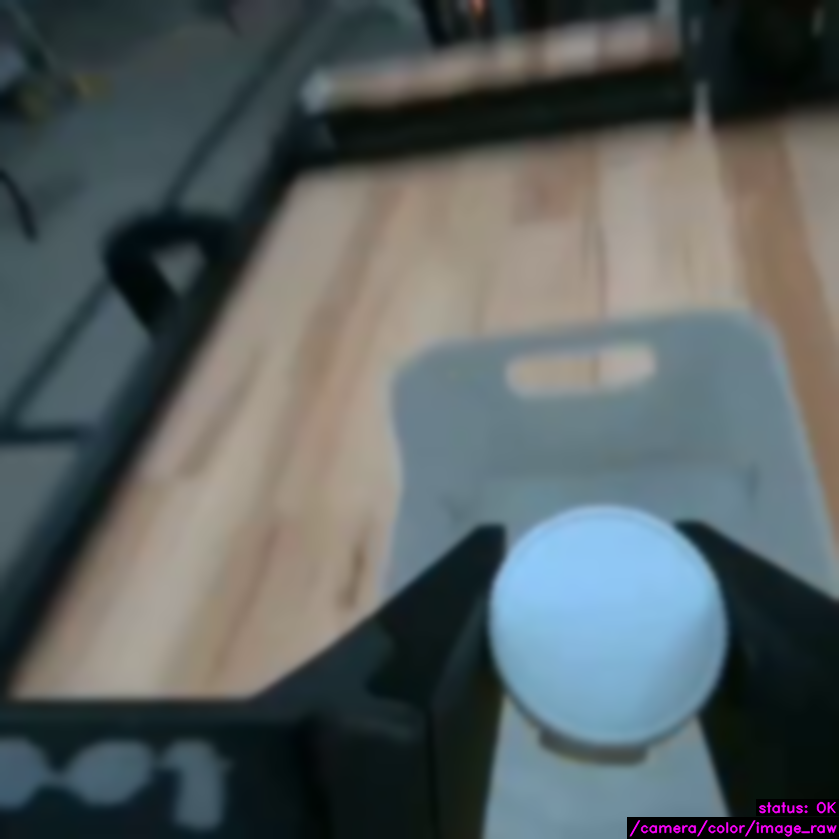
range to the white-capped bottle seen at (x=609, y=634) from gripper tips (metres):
0.028
